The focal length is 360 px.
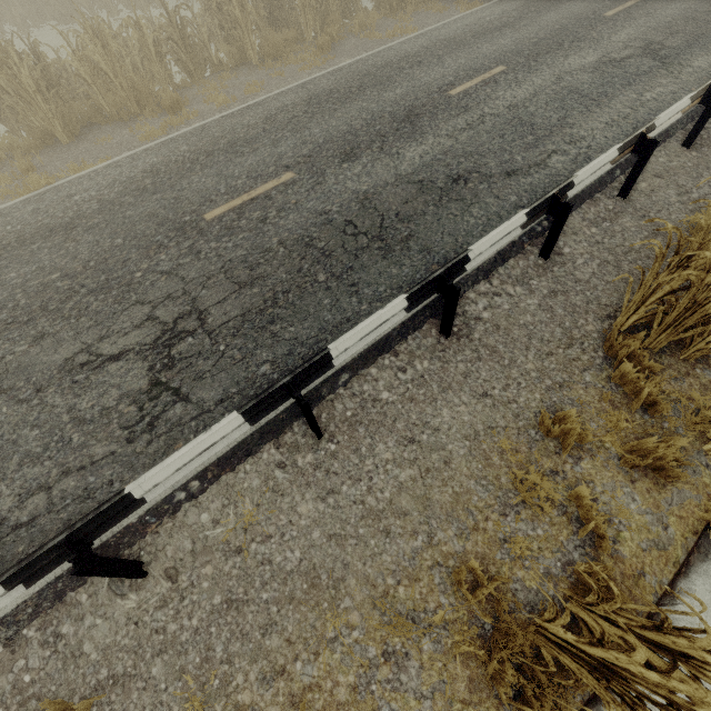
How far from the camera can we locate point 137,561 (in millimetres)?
3268

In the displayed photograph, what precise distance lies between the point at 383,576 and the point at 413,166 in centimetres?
614

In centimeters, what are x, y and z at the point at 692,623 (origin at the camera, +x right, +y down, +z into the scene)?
(308, 245, 324)

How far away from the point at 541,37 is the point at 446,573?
39.5 feet

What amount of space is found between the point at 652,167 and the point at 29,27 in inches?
968

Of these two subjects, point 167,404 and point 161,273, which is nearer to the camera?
point 167,404

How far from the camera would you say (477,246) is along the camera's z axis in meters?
3.98

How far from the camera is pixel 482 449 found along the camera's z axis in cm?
370

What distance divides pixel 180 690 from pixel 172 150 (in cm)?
869

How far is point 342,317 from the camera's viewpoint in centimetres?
459

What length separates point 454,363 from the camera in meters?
4.29

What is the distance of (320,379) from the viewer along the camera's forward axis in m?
4.15

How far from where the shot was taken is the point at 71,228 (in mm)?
6090

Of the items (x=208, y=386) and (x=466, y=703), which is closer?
(x=466, y=703)

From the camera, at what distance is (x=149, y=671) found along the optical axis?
9.62ft

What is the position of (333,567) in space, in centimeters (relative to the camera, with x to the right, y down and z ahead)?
(-20, 192, 323)

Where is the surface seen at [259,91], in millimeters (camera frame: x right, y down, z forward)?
(-2454, -6738, 9078)

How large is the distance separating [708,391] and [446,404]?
2798 mm

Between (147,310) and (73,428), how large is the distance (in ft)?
5.56

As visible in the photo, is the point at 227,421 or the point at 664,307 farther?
the point at 664,307

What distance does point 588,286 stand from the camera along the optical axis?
477 centimetres

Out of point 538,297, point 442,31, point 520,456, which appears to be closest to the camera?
point 520,456

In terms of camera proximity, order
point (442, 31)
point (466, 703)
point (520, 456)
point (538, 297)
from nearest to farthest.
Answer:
1. point (466, 703)
2. point (520, 456)
3. point (538, 297)
4. point (442, 31)
